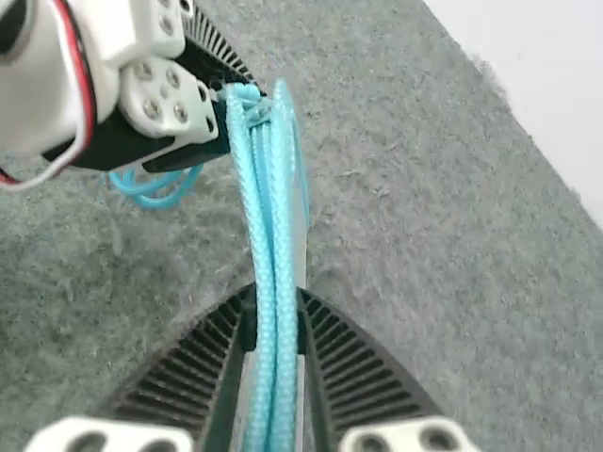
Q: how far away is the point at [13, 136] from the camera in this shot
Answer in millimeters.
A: 124
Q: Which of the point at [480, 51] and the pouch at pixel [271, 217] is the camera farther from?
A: point at [480, 51]
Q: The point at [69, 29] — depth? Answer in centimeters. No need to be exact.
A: 11
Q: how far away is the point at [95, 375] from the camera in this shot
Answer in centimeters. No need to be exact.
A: 23
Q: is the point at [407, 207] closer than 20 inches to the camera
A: Yes
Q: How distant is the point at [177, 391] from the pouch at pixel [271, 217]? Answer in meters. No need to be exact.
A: 0.06
